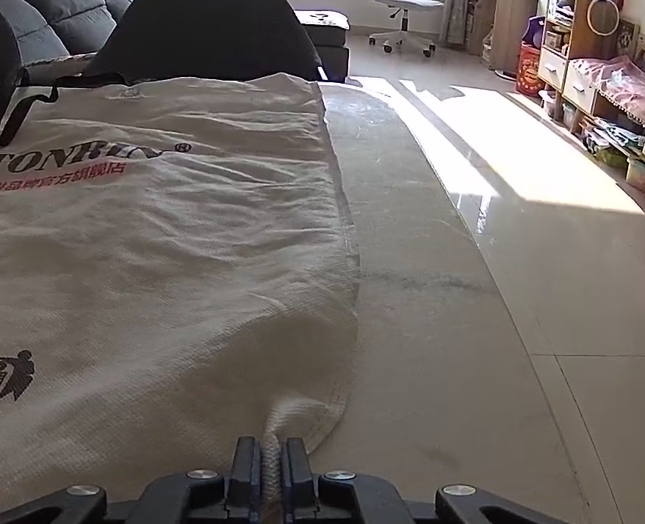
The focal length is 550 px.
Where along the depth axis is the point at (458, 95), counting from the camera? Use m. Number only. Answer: 3.327
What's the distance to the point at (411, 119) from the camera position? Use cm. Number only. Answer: 285.5
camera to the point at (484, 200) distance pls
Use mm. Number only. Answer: 2099
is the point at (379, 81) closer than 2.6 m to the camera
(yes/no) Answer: no
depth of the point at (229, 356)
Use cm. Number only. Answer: 20.1
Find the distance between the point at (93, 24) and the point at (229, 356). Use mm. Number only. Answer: 2288
